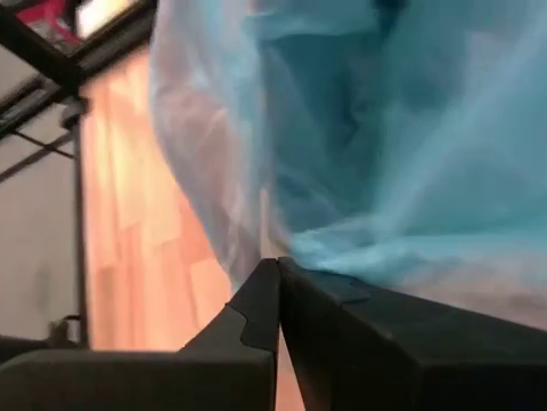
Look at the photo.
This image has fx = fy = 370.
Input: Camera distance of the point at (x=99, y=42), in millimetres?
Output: 541 mm
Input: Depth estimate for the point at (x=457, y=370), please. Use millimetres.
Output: 35 mm
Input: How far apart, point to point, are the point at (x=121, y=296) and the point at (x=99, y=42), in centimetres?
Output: 39.2 cm
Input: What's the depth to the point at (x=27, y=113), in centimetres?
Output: 57.0 cm
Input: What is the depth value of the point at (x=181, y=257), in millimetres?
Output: 379 mm
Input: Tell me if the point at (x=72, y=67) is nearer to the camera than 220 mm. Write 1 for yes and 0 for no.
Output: 0
